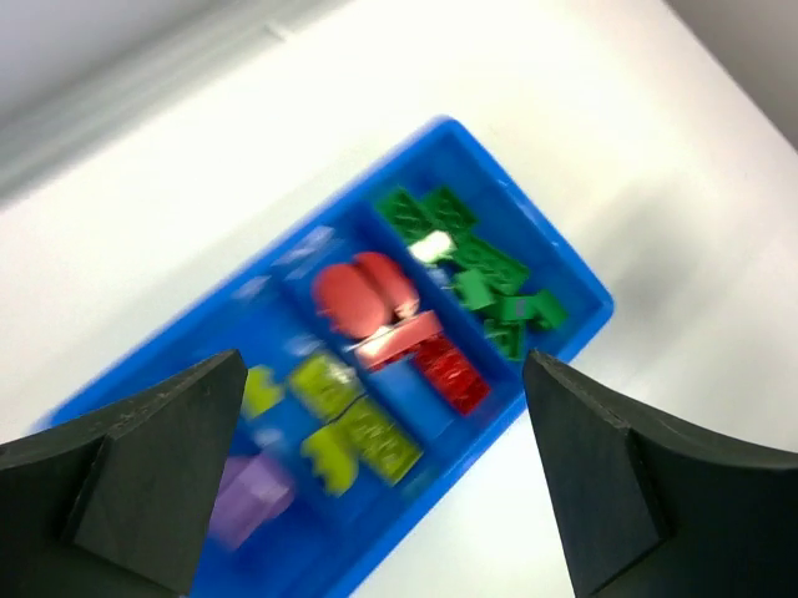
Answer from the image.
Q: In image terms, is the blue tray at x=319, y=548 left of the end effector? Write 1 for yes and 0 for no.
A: 1
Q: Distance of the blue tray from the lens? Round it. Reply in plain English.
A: The photo places the blue tray at a depth of 36 centimetres.
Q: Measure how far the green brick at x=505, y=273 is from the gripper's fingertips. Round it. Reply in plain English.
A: Distance from the fingertips to the green brick at x=505, y=273: 28 centimetres.
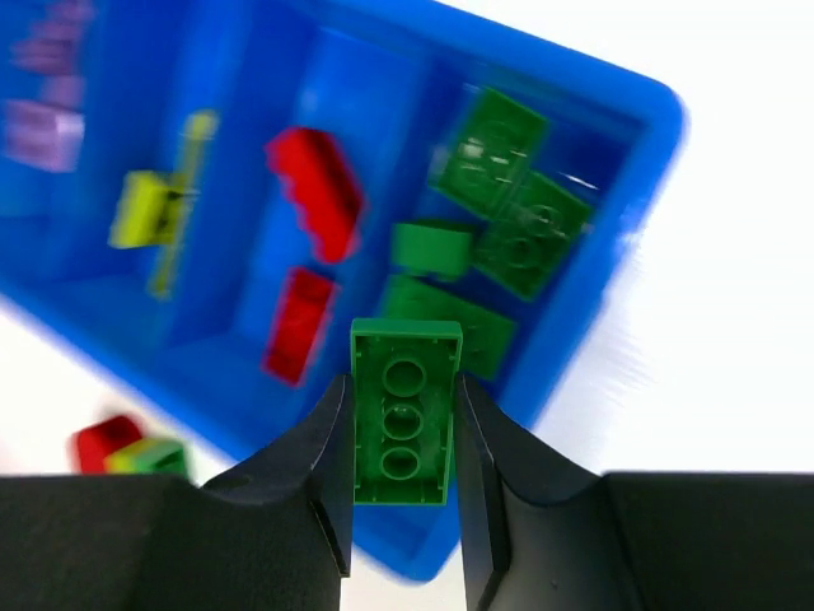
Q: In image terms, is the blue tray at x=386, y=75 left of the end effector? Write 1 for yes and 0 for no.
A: 1
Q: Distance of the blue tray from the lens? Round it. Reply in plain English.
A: The photo places the blue tray at a depth of 24 centimetres.
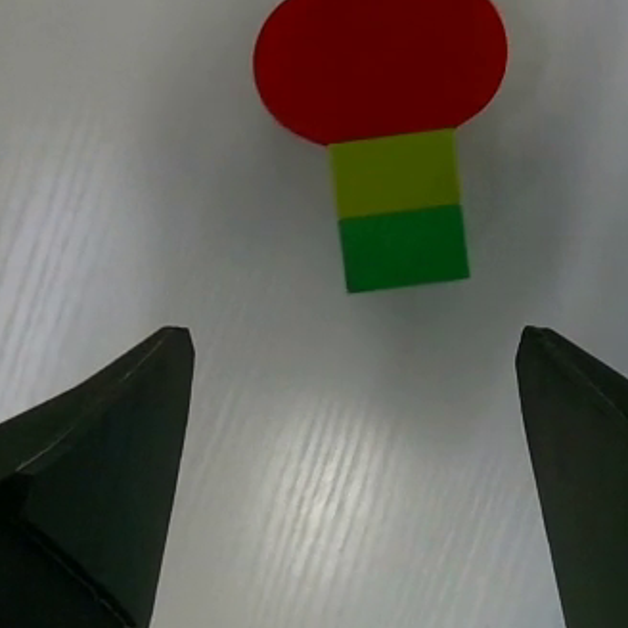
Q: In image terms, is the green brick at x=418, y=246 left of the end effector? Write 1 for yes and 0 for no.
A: 0
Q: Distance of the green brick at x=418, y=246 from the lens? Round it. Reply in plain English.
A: The photo places the green brick at x=418, y=246 at a depth of 19 centimetres.
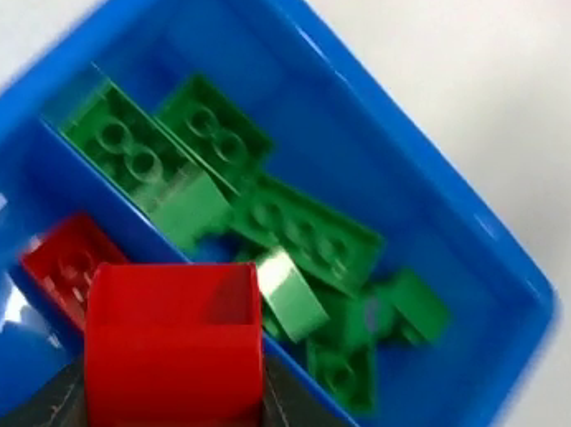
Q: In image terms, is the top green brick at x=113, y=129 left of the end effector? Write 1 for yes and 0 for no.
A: 1
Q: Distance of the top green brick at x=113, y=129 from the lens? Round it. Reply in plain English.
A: The photo places the top green brick at x=113, y=129 at a depth of 25 centimetres.
